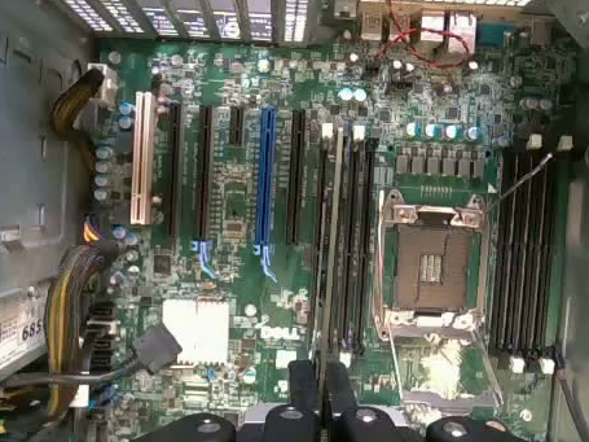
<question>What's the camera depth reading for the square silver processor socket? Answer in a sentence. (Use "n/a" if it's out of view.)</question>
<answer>It's 13.7 in away.</answer>
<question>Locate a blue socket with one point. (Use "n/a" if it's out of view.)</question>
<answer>(266, 193)</answer>
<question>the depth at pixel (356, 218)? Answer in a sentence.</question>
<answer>It's 13.5 in away.</answer>
